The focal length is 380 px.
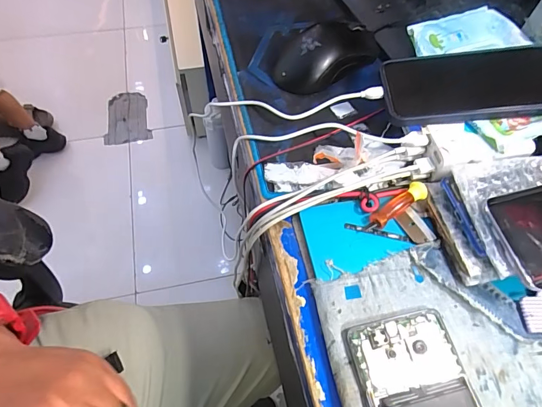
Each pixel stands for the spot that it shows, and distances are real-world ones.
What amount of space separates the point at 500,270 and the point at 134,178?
1.438m

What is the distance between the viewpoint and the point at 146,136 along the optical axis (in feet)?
4.736

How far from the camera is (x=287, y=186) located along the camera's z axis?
1.153ft

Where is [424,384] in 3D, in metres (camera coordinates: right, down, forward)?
(0.104, 0.123, 0.261)

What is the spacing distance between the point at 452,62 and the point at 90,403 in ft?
1.314

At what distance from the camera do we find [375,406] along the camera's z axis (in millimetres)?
252

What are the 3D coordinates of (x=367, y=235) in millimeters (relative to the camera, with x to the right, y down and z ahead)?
(82, 27, 324)

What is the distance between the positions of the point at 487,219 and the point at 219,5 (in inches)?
16.16

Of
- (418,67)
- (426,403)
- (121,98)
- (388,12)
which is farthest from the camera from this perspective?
(121,98)

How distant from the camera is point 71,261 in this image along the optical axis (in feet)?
4.531

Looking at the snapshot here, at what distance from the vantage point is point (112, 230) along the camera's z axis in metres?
1.371

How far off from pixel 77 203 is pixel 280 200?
1.271 metres

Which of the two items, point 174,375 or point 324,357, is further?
point 174,375

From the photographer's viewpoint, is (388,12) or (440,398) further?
(388,12)

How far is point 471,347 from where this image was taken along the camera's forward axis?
0.923 ft

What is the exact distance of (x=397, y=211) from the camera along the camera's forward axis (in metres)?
0.325

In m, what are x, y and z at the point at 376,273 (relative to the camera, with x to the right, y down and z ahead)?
(0.083, 0.056, 0.306)

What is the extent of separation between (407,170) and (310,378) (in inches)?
7.82

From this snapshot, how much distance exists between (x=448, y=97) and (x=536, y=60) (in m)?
0.095

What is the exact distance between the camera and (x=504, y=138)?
32.7 centimetres

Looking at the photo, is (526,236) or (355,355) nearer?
(355,355)

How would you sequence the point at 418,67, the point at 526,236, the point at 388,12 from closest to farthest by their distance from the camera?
the point at 418,67
the point at 388,12
the point at 526,236

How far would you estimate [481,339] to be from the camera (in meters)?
0.285
